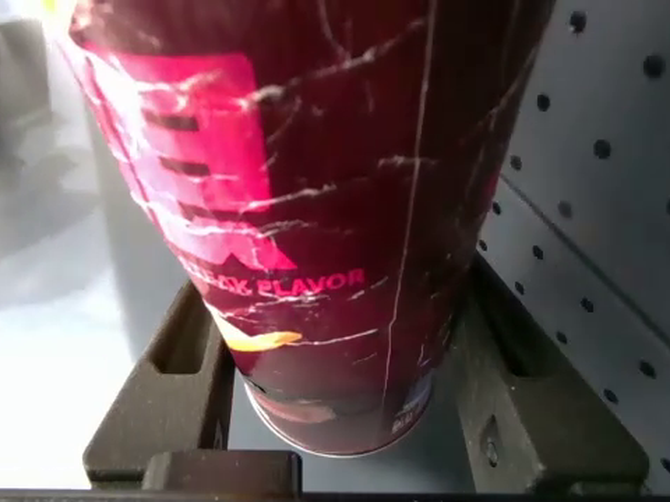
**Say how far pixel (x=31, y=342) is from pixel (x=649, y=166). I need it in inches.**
Estimated: 9.7 in.

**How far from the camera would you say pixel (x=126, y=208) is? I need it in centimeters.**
Approximately 25.6 cm.

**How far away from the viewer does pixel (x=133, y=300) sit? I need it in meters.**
About 0.221 m.

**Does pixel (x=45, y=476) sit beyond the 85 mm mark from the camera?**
yes

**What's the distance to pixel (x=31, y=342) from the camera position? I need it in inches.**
Approximately 8.1 in.

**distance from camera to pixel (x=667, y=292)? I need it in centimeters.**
About 13.1 cm from the camera.

